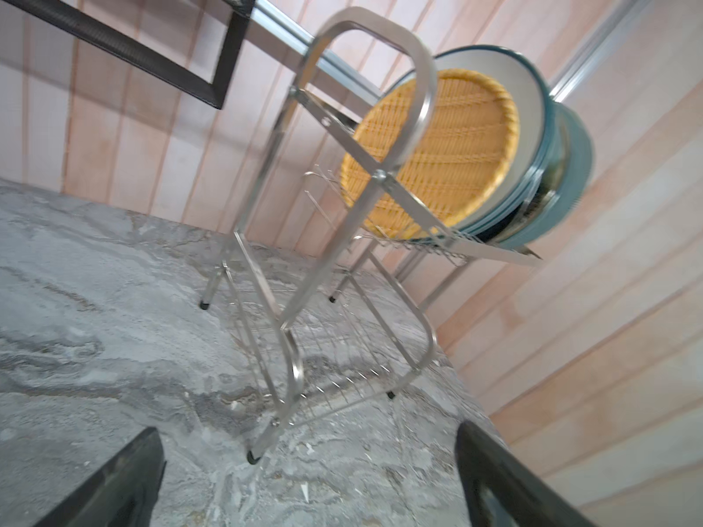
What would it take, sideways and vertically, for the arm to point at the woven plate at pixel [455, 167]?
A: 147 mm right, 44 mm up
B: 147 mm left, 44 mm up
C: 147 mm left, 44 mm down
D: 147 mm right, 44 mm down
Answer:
A: 147 mm right, 44 mm up
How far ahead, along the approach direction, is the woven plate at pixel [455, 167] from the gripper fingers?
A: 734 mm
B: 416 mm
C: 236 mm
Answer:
C: 236 mm
